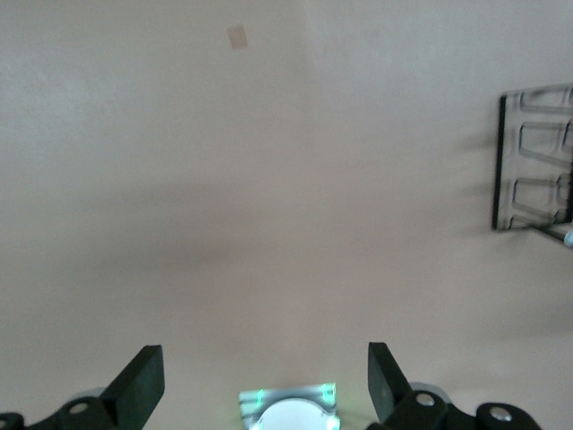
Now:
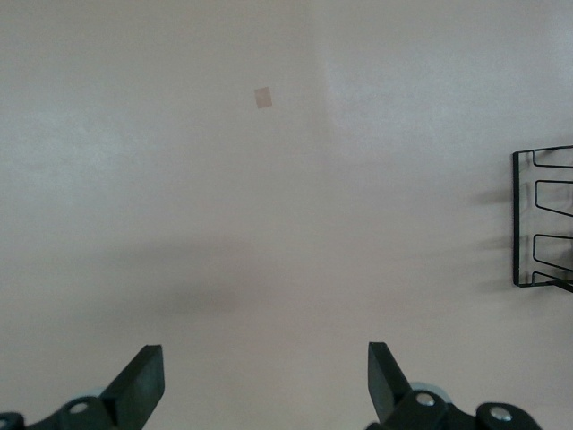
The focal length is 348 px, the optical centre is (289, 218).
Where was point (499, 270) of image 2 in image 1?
[478, 216]
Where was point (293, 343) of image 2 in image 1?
[277, 290]
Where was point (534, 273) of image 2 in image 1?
[513, 218]
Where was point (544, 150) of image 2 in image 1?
[532, 94]
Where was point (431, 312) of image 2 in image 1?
[411, 257]
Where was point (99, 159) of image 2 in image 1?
[65, 108]
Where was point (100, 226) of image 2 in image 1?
[74, 180]
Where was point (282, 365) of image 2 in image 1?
[267, 311]
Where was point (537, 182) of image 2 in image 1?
[522, 127]
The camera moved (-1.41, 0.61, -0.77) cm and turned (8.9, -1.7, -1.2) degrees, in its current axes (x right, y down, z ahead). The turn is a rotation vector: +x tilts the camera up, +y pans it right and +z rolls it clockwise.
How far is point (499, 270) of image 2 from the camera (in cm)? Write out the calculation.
Match in image 1: (478, 216)
Lens distortion: small
With the camera's turn undone = (478, 216) rotated by (-8.9, 1.7, 1.2) degrees = (493, 275)
Disparity in x = 493 − 499 = -6 px, too small to triangulate
Estimated depth ≈ 58.5 cm
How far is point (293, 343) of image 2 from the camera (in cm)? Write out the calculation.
Match in image 1: (277, 290)
Lens distortion: small
With the camera's turn undone = (277, 290) rotated by (-8.9, 1.7, 1.2) degrees = (285, 348)
Disparity in x = 285 − 293 = -8 px, too small to triangulate
Estimated depth ≈ 60.6 cm
